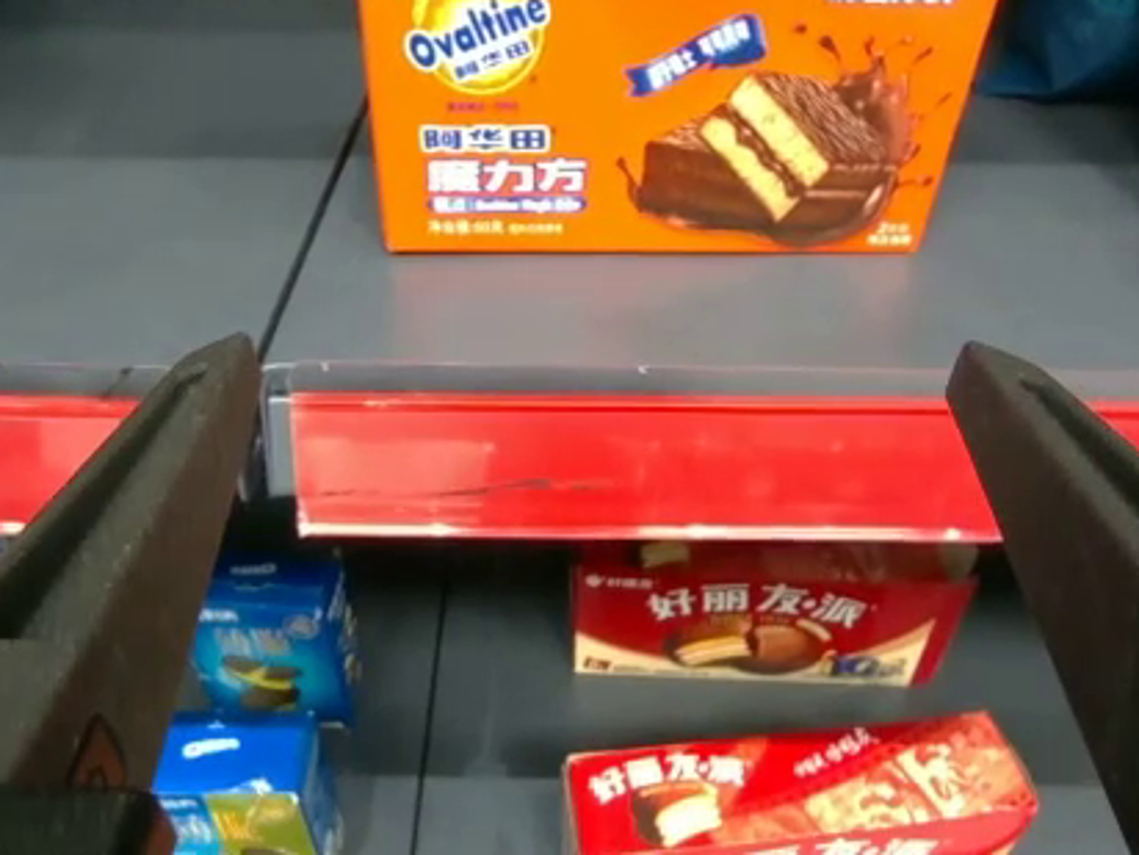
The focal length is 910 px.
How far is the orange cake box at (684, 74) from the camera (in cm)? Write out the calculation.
True span ≈ 17.0 cm
Edges: (369, 74), (971, 74)
Span in pixels = 971 − 369 = 602 px
Distance from the camera = focal length × true span ÷ span in pixels = 910 × 17.0 ÷ 602 = 25.7 cm
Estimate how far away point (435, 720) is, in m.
0.58
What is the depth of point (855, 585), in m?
0.53
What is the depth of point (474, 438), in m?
0.24
